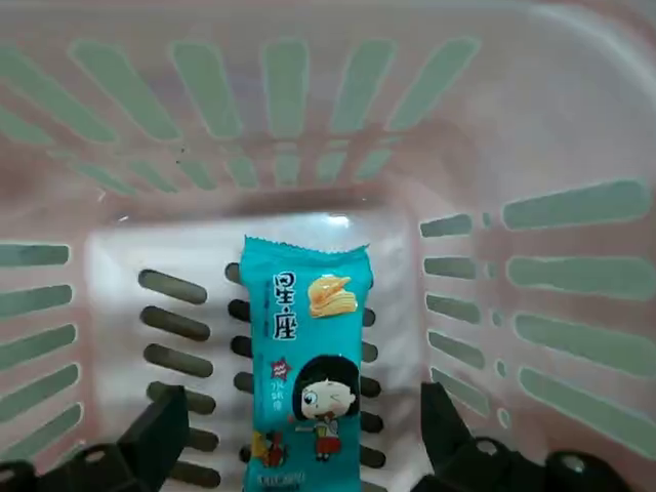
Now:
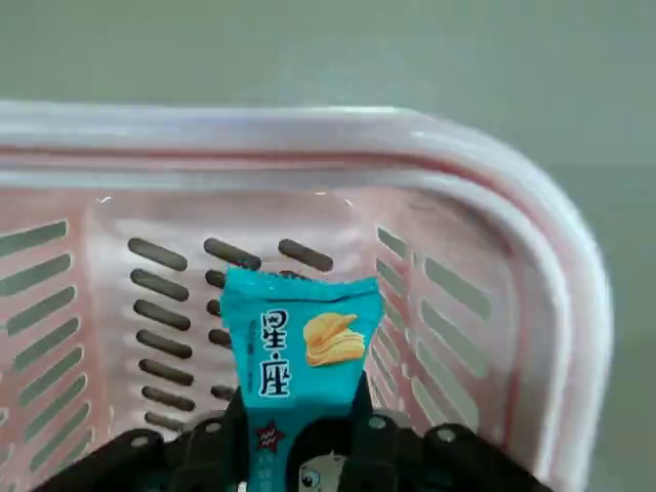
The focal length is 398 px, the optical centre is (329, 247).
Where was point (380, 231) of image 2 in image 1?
[426, 226]
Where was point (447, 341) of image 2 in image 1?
[564, 290]
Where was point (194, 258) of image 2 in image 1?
[214, 288]
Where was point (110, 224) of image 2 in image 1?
[119, 256]
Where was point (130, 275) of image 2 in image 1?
[141, 314]
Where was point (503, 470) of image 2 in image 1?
on the gripper
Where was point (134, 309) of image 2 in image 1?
[146, 356]
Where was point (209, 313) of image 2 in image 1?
[234, 354]
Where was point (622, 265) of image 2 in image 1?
out of view
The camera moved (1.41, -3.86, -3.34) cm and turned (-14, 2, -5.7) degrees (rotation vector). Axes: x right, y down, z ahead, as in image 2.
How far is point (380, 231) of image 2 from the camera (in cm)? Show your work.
Same point in image 1: (426, 226)
Lens distortion: small
With the camera's turn undone = (426, 226) rotated by (14, -2, 5.7) degrees = (422, 136)
Parallax in y = 136 - 231 = -95 px
Pixels from centre = 136 - 247 = -111 px
Depth = (focal length × move down - pixels from centre × move ahead) / parallax = (398 × (-3.86) - (-111) × (-3.34)) / (-95) = (-1536.28 - 370.74) / (-95) = -1907.02 / (-95) = 20.1 cm
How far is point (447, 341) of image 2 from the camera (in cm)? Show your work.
Same point in image 1: (564, 290)
Lens distortion: small
With the camera's turn undone = (564, 290) rotated by (14, -2, 5.7) degrees = (544, 215)
Parallax in y = 215 - 341 = -126 px
Pixels from centre = 215 - 247 = -32 px
Depth = (focal length × move down - pixels from centre × move ahead) / parallax = (398 × (-3.86) - (-32) × (-3.34)) / (-126) = (-1536.28 - 106.88) / (-126) = -1643.16 / (-126) = 13.0 cm
